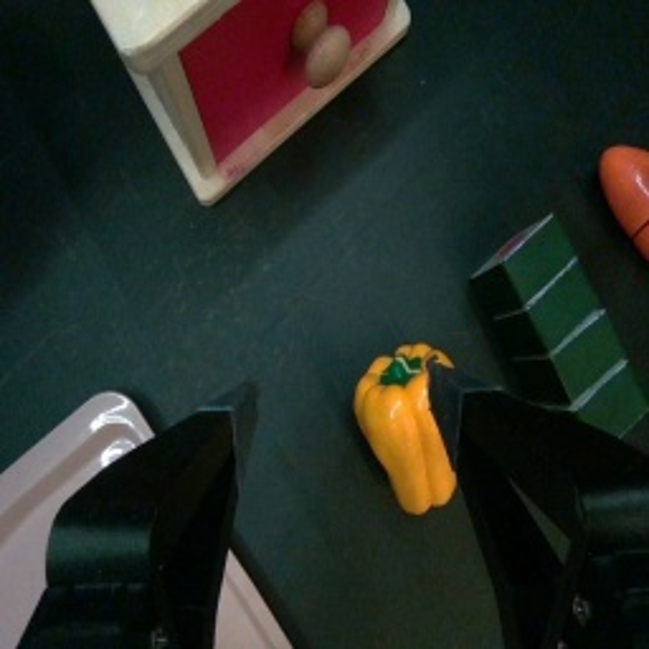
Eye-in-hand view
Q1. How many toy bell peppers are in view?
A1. Just one

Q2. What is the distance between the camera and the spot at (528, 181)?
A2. 24.0 cm

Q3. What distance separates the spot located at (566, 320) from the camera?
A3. 19.8 cm

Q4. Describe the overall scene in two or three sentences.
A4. A gripper's two black fingers reach over a dark surface, with a shiny yellow-orange toy pepper between them. Around it are a pale tray, a wooden-framed item with a red panel and round knobs, a green block-like object with pale dividing lines, and part of an orange object at the right edge. The lighting is dim.

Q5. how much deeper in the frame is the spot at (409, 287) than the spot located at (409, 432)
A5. 4.7 cm

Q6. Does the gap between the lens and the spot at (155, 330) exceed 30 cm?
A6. no

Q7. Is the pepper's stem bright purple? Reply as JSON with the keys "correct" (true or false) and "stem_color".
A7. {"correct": false, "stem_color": "green"}

